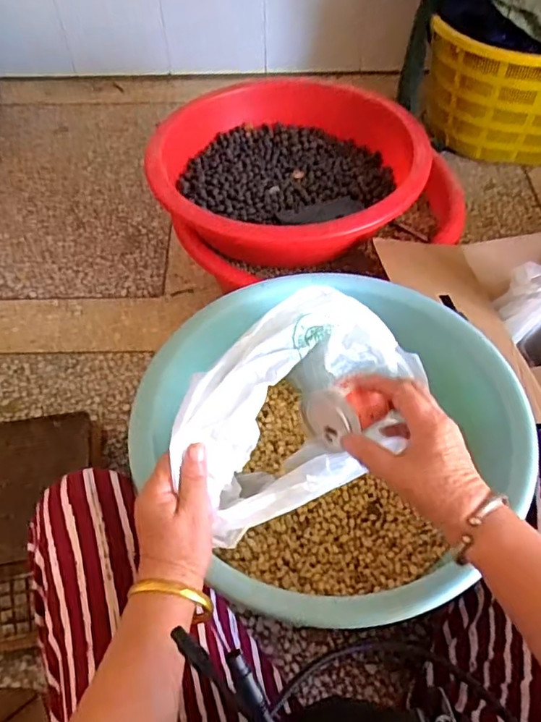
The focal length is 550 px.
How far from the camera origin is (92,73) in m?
1.80

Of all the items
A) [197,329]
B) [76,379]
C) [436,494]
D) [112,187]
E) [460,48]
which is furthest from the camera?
[112,187]

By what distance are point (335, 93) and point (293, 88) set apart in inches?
3.71

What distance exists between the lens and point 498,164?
158.2cm

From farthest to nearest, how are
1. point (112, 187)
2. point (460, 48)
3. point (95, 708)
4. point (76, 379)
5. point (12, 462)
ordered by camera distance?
point (112, 187)
point (460, 48)
point (76, 379)
point (12, 462)
point (95, 708)

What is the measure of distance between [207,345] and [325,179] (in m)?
0.58

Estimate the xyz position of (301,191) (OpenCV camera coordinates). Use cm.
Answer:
(5.9, -32.3, 103.9)

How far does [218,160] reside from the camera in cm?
113.6

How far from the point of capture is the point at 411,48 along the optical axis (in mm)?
1491

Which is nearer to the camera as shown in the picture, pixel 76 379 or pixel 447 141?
pixel 76 379

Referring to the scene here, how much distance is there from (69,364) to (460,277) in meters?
0.78

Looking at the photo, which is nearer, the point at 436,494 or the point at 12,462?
the point at 436,494

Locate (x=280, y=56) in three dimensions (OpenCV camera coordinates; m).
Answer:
(0.032, -0.990, 1.774)

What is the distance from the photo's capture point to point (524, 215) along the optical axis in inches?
57.42

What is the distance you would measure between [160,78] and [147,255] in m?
0.91

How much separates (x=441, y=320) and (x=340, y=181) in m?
0.55

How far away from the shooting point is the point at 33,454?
96.4 centimetres

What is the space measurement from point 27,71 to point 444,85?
128.2 cm

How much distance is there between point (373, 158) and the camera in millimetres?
1143

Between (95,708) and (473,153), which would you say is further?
(473,153)

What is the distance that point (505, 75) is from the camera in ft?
4.41

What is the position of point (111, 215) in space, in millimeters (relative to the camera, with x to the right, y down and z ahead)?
(-414, -378, 1423)

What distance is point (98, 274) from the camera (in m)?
1.29
